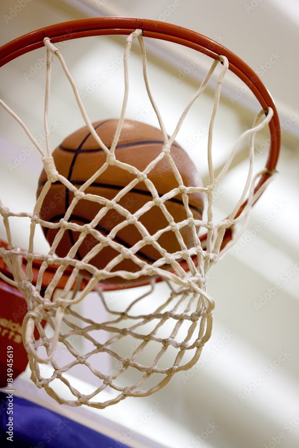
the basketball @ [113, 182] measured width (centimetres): 23.8
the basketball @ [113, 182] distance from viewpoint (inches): 35.1
